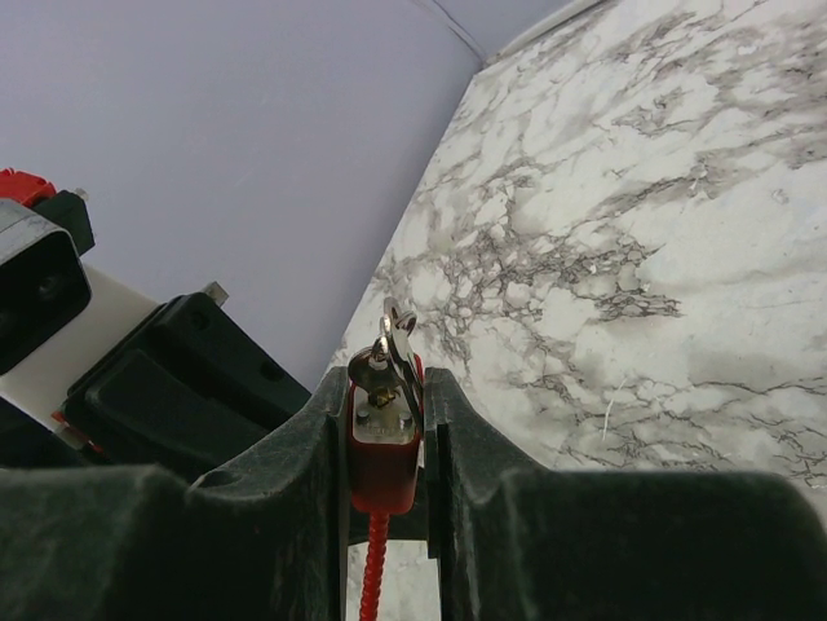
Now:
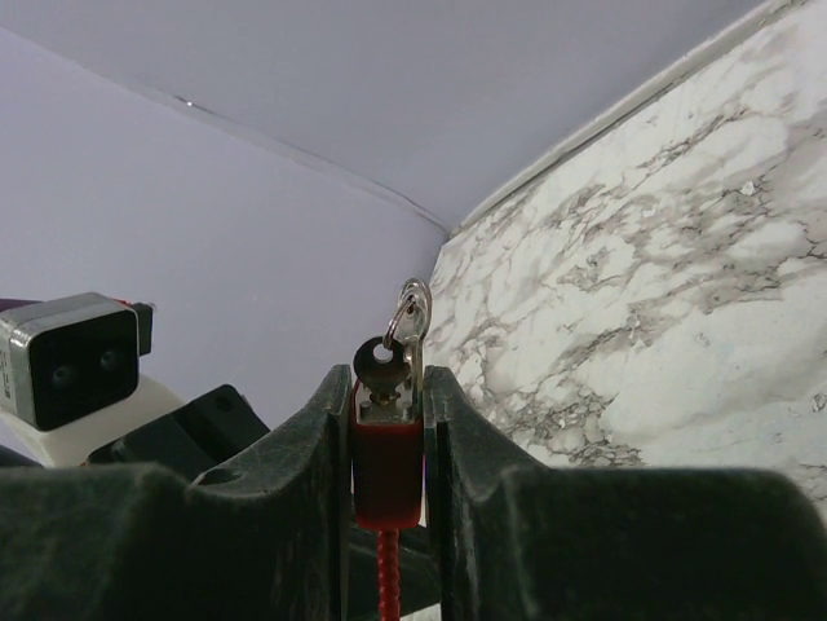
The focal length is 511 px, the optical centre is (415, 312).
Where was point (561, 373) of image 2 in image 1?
[600, 219]
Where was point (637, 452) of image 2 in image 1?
[675, 303]
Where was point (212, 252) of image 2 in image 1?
[220, 39]
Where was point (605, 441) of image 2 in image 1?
[640, 290]
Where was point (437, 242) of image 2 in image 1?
[469, 70]
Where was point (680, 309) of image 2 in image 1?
[760, 162]
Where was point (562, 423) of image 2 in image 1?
[593, 269]
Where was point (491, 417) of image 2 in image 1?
[511, 257]
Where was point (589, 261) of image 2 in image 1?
[657, 103]
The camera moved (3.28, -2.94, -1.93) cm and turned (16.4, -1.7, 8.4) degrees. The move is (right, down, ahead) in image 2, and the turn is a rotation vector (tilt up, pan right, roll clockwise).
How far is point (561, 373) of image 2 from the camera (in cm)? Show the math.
In image 1: (600, 219)
Lens distortion: small
Without the rotation = (600, 219) rotated by (-16.4, 1.7, -8.4) degrees = (609, 339)
Disparity in x = 609 - 561 = 48 px
Pixels from centre = 609 - 415 = 194 px
Depth = (focal length * move right - pixels from centre * move ahead) / disparity = (511 * 3.28 - 194 * (-1.93)) / 48 = (1676.08 - (-374.42)) / 48 = 2050.5 / 48 = 42.7 cm
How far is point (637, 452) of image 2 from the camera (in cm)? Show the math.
In image 1: (675, 303)
Lens distortion: small
Without the rotation = (675, 303) rotated by (-16.4, 1.7, -8.4) degrees = (708, 412)
Disparity in x = 708 - 637 = 71 px
Pixels from centre = 708 - 415 = 293 px
Depth = (focal length * move right - pixels from centre * move ahead) / disparity = (511 * 3.28 - 293 * (-1.93)) / 71 = (1676.08 - (-565.49)) / 71 = 2241.57 / 71 = 31.6 cm
